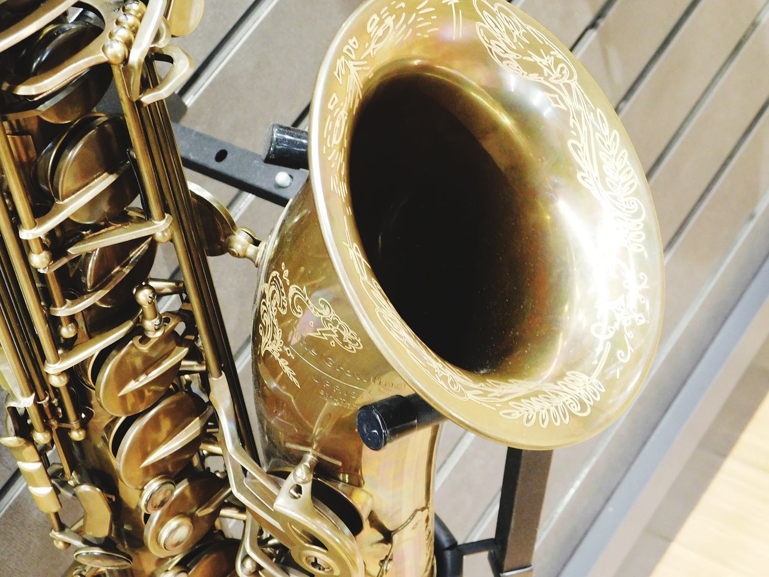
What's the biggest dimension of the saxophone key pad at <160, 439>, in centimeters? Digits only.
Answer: 3.7
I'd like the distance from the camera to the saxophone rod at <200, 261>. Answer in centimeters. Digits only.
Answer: 35.2
